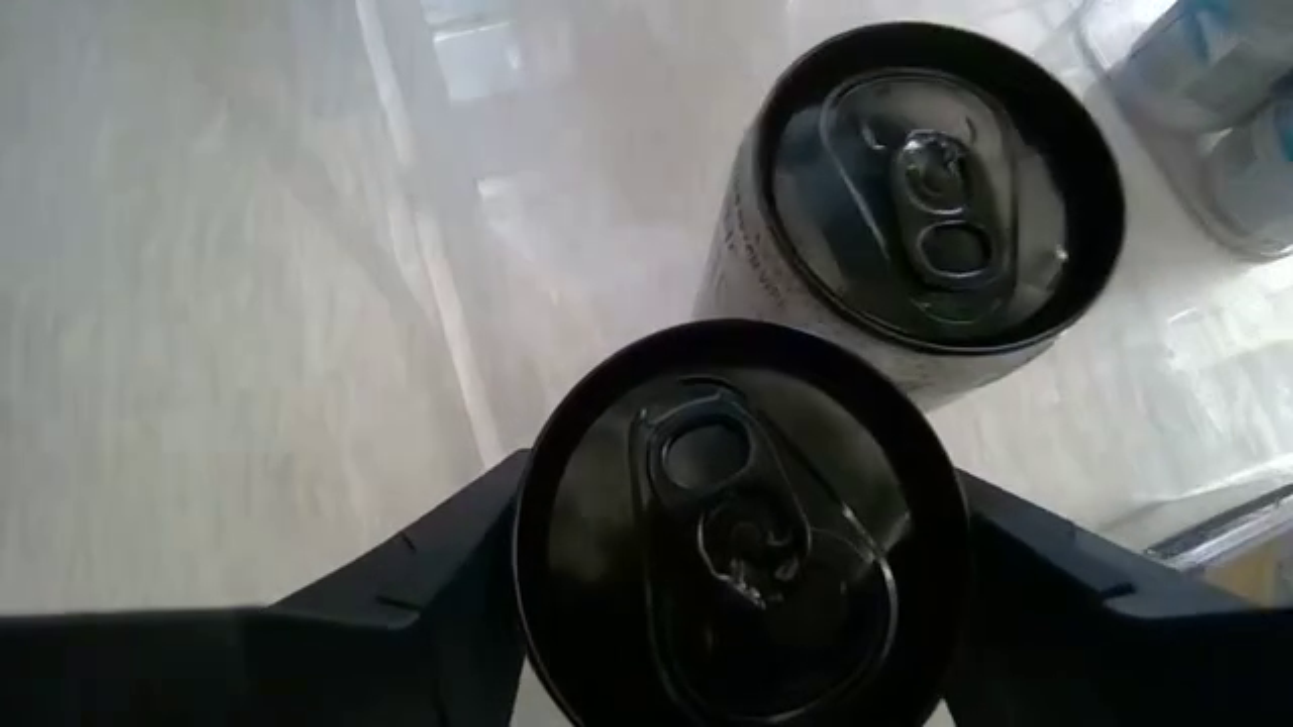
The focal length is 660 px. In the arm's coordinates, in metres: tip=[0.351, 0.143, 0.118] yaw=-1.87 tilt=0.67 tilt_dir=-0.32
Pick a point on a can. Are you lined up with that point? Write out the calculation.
Can: pixel (738, 524)
Going straight down, the gripper lands at: (722, 478)
Error right in the picture ≈ -0.001 m
Error up in the picture ≈ -0.009 m
Picture right, in the arm's axes = (cos(yaw), sin(yaw)) = (cos(-1.87), sin(-1.87)) = (-0.295, -0.956)
Picture up, in the arm's axes = (-sin(yaw), cos(yaw)) = (0.956, -0.295)
Move = error right × picture right + error up × picture up = -0.001 × (-0.295, -0.956) + (-0.009) × (0.956, -0.295) = (-0.008, 0.004) m
Target = tip + move = (0.351, 0.143) + (-0.008, 0.004) = (0.343, 0.147) m
Distance to move = √((-0.008)² + 0.004²) = 0.009 m
Lined up (within 0.02 m)? 0.009 < 0.02, so yes
